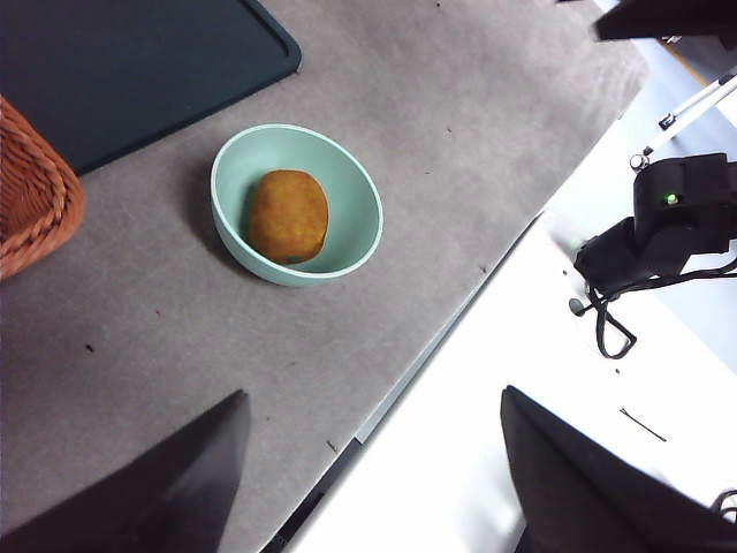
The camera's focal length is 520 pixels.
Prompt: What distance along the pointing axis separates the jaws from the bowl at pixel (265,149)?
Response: Approx. 28.1cm.

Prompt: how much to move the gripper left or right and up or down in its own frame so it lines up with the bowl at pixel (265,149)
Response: It's 8.2cm left and 2.5cm up in the gripper's frame.

